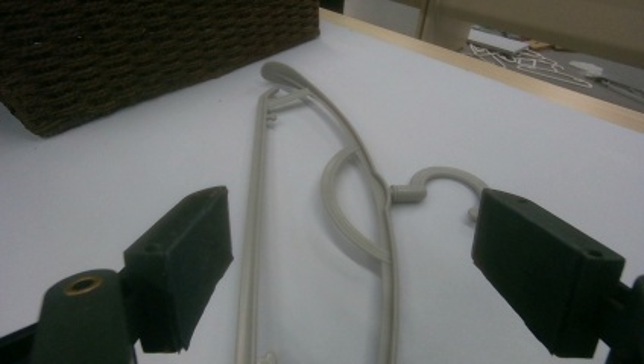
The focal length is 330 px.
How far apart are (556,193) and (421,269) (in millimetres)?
143

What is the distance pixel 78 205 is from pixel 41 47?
0.14 meters

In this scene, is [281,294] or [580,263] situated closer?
[580,263]

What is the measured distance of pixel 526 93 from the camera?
38.2 centimetres

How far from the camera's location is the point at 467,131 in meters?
0.33

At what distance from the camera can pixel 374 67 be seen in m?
0.43

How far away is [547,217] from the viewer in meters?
0.08

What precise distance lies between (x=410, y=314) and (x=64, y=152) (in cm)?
32.0

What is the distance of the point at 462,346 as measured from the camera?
18.0 cm

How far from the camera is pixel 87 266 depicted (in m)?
0.21

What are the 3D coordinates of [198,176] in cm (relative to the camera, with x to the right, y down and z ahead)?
(-10.3, -0.4, 27.5)

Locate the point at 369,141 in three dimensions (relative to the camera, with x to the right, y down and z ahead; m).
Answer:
(0.046, -0.038, 0.312)

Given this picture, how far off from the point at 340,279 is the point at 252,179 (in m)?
0.11

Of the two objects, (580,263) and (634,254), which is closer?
(580,263)

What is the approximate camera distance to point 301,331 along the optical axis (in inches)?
7.30

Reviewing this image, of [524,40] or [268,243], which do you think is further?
[524,40]

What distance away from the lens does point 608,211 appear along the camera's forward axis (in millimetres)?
252

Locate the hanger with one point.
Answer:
[255, 211]
